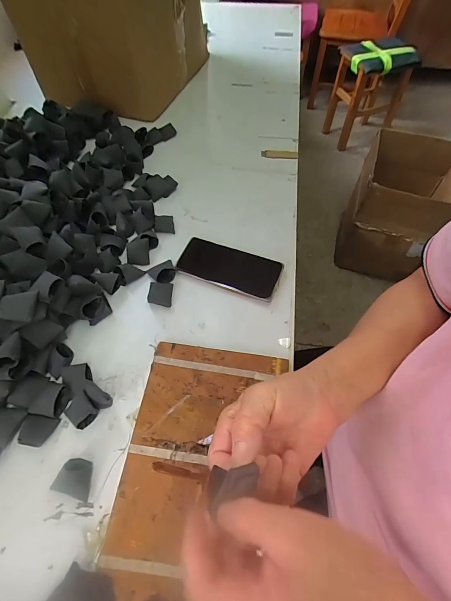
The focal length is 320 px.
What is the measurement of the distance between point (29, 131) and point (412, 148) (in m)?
1.292

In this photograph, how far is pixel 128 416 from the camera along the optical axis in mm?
391

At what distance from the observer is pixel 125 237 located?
0.552 meters

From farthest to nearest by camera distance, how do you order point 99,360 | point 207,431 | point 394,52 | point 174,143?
1. point 394,52
2. point 174,143
3. point 99,360
4. point 207,431

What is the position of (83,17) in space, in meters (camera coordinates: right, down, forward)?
(-0.269, -0.538, 0.606)

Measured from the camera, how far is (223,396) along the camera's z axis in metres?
0.398

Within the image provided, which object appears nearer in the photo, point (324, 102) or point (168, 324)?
point (168, 324)

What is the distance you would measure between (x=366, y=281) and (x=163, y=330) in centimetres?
122.7

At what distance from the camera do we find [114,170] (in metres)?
0.591

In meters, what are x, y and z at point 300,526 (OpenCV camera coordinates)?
(0.041, 0.122, 0.172)

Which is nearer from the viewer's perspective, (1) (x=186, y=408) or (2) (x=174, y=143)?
(1) (x=186, y=408)

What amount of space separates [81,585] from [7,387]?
0.717 ft

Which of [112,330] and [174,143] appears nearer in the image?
[112,330]

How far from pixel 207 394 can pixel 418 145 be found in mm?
1345

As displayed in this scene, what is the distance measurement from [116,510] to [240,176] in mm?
576

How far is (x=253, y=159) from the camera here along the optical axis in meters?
0.670

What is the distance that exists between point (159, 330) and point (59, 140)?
45.1 cm

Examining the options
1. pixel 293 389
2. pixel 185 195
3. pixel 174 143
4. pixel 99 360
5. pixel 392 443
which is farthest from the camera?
pixel 174 143

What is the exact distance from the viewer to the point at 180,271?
1.662 feet

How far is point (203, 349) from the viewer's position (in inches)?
17.03

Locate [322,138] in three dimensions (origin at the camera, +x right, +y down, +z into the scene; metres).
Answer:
(0.599, -1.001, 1.969)

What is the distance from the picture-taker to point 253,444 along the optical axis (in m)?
0.207

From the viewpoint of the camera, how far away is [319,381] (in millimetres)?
261
